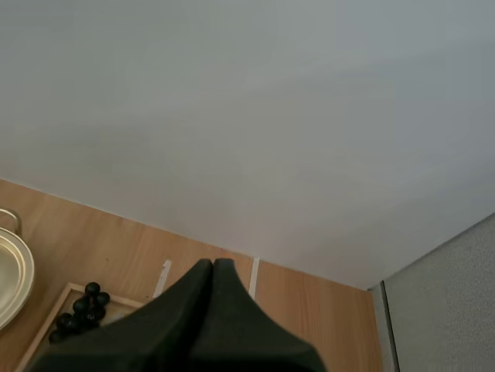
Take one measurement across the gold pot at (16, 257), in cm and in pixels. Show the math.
Actual size ~ 13.6 cm
Opposite edges: (17, 214), (17, 313)
Size in the image = 313 - 214 = 99 px
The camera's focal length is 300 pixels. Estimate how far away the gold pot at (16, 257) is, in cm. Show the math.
Depth = focal length * actual size / size in the image = 300 * 13.6 / 99 = 41.2 cm
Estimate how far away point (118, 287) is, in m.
0.489
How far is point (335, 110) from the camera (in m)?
0.345
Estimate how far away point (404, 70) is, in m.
0.302
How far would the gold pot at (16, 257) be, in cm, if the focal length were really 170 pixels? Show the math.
Depth = focal length * actual size / size in the image = 170 * 13.6 / 99 = 23.4 cm
